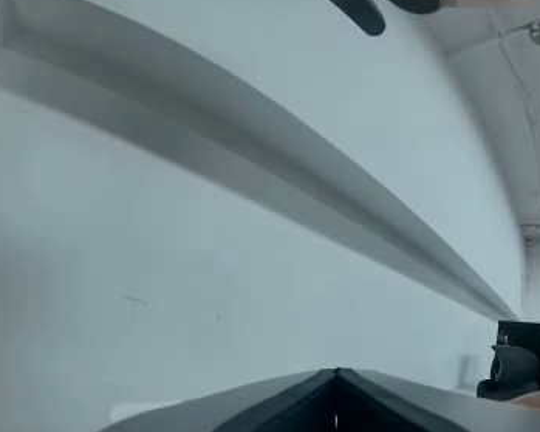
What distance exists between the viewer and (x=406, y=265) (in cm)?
82.5

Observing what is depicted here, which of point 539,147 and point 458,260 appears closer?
point 458,260

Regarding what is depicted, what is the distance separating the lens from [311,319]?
588 millimetres

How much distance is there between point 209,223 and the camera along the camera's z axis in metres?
0.528

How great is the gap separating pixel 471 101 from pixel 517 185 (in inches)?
64.37

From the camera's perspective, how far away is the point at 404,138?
71.3 cm

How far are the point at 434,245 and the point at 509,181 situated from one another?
2.859 m

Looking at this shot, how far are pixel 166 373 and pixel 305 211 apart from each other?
1.679 feet

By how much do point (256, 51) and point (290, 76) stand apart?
0.299 feet

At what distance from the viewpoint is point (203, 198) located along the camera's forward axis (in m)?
0.531

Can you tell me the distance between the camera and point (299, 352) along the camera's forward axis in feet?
1.815

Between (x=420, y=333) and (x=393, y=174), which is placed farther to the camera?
(x=420, y=333)

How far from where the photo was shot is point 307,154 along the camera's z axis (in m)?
0.585

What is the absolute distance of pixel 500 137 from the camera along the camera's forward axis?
1.741m

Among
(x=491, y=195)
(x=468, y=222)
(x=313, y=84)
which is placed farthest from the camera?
(x=491, y=195)

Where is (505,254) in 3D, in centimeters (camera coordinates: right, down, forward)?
(217.3, 31.0, 146.2)

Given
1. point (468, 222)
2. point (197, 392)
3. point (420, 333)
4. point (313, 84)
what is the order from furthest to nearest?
1. point (468, 222)
2. point (420, 333)
3. point (313, 84)
4. point (197, 392)

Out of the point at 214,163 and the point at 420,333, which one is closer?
the point at 214,163

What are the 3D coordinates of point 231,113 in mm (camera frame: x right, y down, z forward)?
(-94, -232, 539)

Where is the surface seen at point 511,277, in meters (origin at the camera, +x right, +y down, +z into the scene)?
(2.536, 0.612, 1.582)

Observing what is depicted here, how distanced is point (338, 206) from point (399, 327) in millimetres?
549

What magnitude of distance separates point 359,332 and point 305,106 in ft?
2.194

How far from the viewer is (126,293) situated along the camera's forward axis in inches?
17.23
